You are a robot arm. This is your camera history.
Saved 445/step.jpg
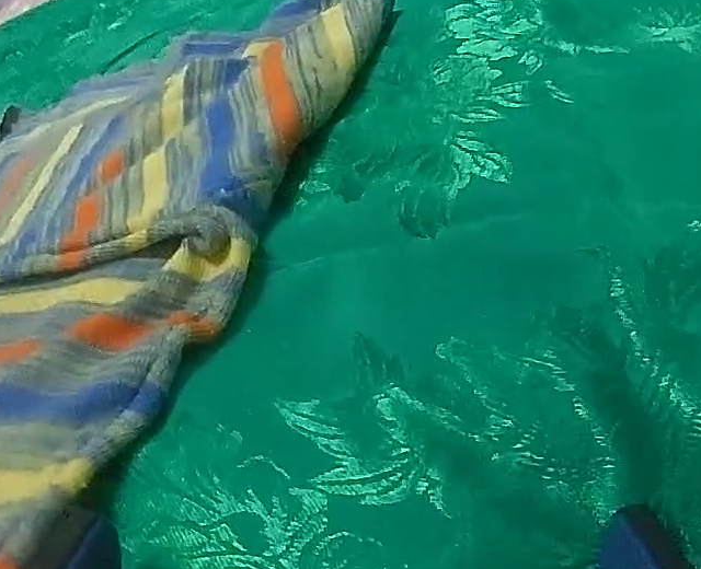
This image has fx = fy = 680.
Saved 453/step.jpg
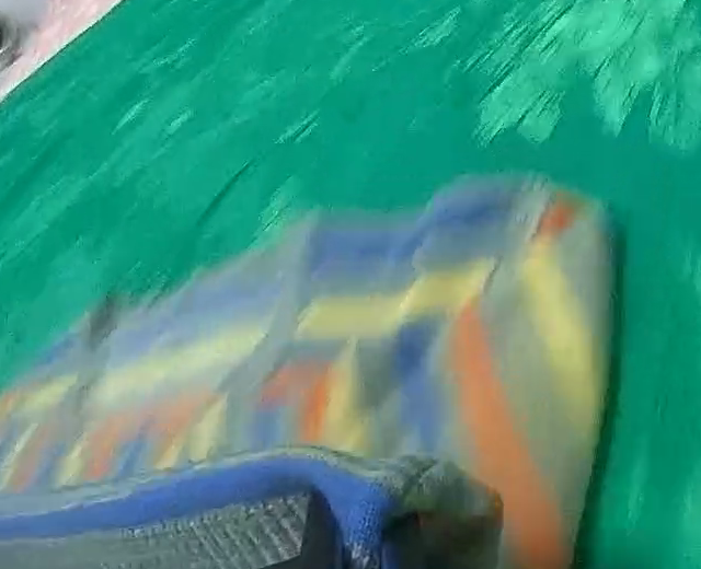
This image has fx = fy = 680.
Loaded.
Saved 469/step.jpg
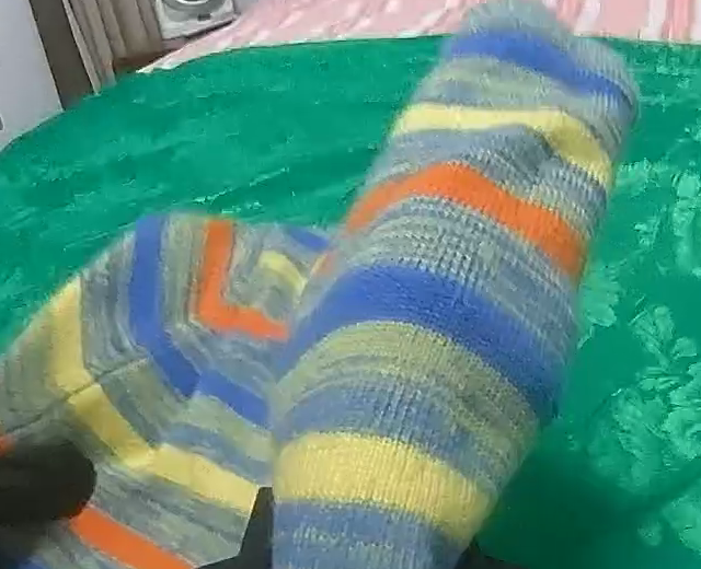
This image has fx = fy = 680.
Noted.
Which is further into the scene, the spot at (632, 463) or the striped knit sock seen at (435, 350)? the spot at (632, 463)
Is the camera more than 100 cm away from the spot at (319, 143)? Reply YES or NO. NO
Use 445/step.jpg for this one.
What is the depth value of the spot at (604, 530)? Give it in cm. 10.1 cm
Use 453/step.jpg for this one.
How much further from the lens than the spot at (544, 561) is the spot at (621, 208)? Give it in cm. 5.9 cm
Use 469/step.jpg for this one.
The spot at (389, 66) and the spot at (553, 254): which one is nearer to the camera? the spot at (553, 254)
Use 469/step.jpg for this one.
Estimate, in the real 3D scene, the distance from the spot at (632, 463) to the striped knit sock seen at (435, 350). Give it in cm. 19.7 cm
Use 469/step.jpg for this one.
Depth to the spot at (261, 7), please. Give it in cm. 142.9 cm
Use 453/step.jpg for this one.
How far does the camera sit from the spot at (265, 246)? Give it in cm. 31.5 cm
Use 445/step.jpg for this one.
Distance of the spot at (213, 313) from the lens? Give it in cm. 17.0 cm
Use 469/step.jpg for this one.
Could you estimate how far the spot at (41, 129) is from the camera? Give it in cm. 94.6 cm
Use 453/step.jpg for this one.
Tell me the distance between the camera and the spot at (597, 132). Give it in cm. 23.3 cm
